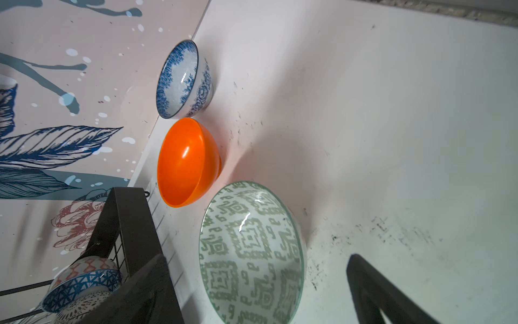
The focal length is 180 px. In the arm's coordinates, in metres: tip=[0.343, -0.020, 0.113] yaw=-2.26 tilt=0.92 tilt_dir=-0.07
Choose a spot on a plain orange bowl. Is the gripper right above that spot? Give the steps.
Plain orange bowl: at (189, 160)
Where the gripper would land: (298, 248)
Gap right in the picture ≈ -0.191 m
Gap up in the picture ≈ 0.094 m
Picture right, in the arm's axes = (cos(yaw), sin(yaw)) = (cos(-2.26), sin(-2.26)) = (-0.636, -0.772)
Picture up, in the arm's axes = (-sin(yaw), cos(yaw)) = (0.772, -0.636)
Move = gap right × picture right + gap up × picture up = -0.191 × (-0.636, -0.772) + 0.094 × (0.772, -0.636) = (0.194, 0.088) m
Target = tip + move = (0.343, -0.020) + (0.194, 0.088) = (0.537, 0.068) m
Distance to move = √(0.194² + 0.088²) = 0.213 m
Lined up (within 0.02 m)? 0.213 ≥ 0.02, so no
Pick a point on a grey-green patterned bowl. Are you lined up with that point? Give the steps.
Grey-green patterned bowl: at (252, 262)
Where the gripper would land: (298, 248)
Gap right in the picture ≈ -0.079 m
Gap up in the picture ≈ -0.030 m
Picture right, in the arm's axes = (cos(yaw), sin(yaw)) = (cos(-2.26), sin(-2.26)) = (-0.636, -0.772)
Picture up, in the arm's axes = (-sin(yaw), cos(yaw)) = (0.772, -0.636)
Move = gap right × picture right + gap up × picture up = -0.079 × (-0.636, -0.772) + (-0.030) × (0.772, -0.636) = (0.027, 0.080) m
Target = tip + move = (0.343, -0.020) + (0.027, 0.080) = (0.370, 0.060) m
Distance to move = √(0.027² + 0.080²) = 0.084 m
Lined up (within 0.02 m)? 0.084 ≥ 0.02, so no
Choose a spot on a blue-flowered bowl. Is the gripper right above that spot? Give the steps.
Blue-flowered bowl: at (177, 83)
Where the gripper would land: (298, 248)
Gap right in the picture ≈ -0.233 m
Gap up in the picture ≈ 0.231 m
Picture right, in the arm's axes = (cos(yaw), sin(yaw)) = (cos(-2.26), sin(-2.26)) = (-0.636, -0.772)
Picture up, in the arm's axes = (-sin(yaw), cos(yaw)) = (0.772, -0.636)
Move = gap right × picture right + gap up × picture up = -0.233 × (-0.636, -0.772) + 0.231 × (0.772, -0.636) = (0.327, 0.033) m
Target = tip + move = (0.343, -0.020) + (0.327, 0.033) = (0.670, 0.013) m
Distance to move = √(0.327² + 0.033²) = 0.329 m
Lined up (within 0.02 m)? 0.329 ≥ 0.02, so no
